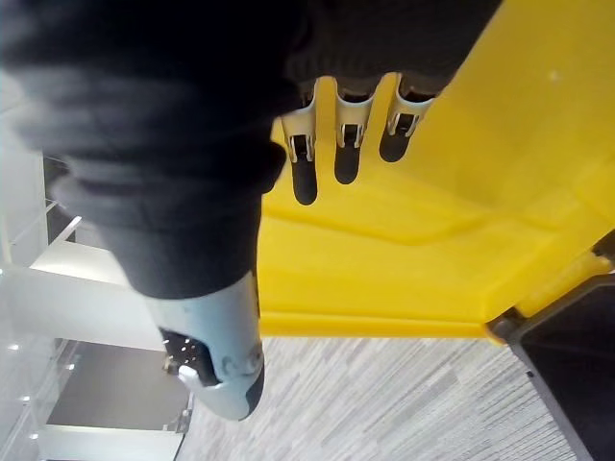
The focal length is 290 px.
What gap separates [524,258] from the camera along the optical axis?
256 millimetres

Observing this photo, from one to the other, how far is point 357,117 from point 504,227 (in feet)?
0.59

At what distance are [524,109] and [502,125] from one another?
1.7cm

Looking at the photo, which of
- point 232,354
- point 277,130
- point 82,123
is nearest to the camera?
point 82,123

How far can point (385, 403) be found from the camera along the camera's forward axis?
0.92 metres

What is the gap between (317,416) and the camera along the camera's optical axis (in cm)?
125.3

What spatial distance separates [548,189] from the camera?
0.22m

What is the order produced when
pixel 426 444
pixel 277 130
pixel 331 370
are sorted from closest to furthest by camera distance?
1. pixel 277 130
2. pixel 426 444
3. pixel 331 370

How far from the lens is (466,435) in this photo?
0.67 meters

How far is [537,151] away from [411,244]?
10.4 cm

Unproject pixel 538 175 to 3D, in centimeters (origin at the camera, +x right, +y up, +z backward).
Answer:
(17.4, 4.7, -21.3)

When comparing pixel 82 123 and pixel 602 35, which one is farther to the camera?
pixel 602 35

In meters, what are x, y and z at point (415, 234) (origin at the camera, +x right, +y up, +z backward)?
(0.093, 0.004, -0.235)

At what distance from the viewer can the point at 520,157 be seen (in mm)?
201

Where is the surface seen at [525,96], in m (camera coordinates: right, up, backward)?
(0.139, 0.088, -0.179)

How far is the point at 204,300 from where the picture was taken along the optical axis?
0.06 m

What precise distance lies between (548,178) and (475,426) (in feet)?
2.24

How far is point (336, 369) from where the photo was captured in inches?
47.44

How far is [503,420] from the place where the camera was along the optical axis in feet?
2.00

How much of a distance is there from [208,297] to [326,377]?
1.34m

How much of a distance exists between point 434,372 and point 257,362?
2.863 ft

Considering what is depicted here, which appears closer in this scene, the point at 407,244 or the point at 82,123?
the point at 82,123

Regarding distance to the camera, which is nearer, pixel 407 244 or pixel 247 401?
pixel 247 401
